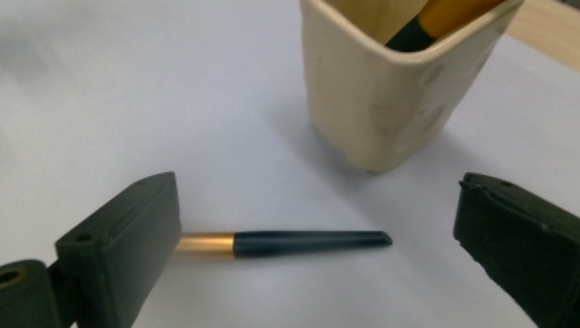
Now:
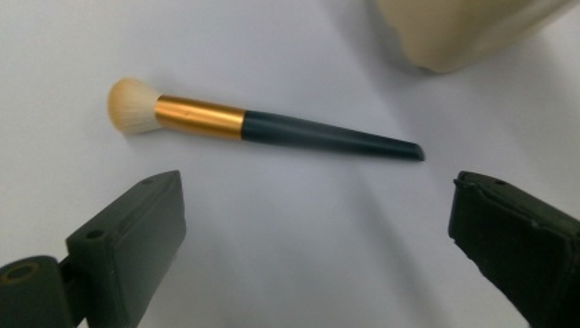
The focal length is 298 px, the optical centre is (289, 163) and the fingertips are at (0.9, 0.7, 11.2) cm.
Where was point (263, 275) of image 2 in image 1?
out of view
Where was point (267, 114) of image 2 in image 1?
[253, 231]
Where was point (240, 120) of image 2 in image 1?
[231, 242]
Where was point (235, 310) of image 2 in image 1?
out of view
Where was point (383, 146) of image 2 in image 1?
[355, 239]
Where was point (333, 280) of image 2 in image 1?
out of view
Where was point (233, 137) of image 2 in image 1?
[226, 258]
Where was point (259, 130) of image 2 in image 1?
[248, 247]
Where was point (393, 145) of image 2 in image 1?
[363, 236]
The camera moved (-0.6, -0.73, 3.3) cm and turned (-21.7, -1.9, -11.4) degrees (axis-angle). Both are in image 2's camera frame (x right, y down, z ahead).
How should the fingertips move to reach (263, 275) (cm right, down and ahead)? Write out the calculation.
Match in image 1: out of view, so can't triangulate
Depth by eye ≈ 16.1 cm
Right of the camera = (x - centre x) · depth / focal length = (263 - 289) · 16.1 / 298 = -1.4 cm
Down from the camera = (y - centre y) · depth / focal length = (275 - 163) · 16.1 / 298 = 6.1 cm
Offset = (right, down, depth) - fingertips = (-1.4, 6.1, 16.1) - (0.9, 0.7, 11.2) = (-2.3, 5.4, 4.9) cm
Would closing now pinch that exact spot? no
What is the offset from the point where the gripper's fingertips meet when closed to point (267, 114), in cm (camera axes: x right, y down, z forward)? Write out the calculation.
Match in image 1: (253, 231)
Lens distortion: small
With the camera's turn undone = (253, 231) rotated by (21.7, 1.9, 11.4) degrees = (262, 110)
Disparity in x = 262 - 267 = -5 px, too small to triangulate
Depth by eye ≈ 15.8 cm
Right of the camera = (x - centre x) · depth / focal length = (267 - 289) · 15.8 / 298 = -1.2 cm
Down from the camera = (y - centre y) · depth / focal length = (114 - 163) · 15.8 / 298 = -2.6 cm
Offset = (right, down, depth) - fingertips = (-1.2, -2.6, 15.8) - (0.9, 0.7, 11.2) = (-2.1, -3.3, 4.6) cm
Would closing now pinch that exact spot? no
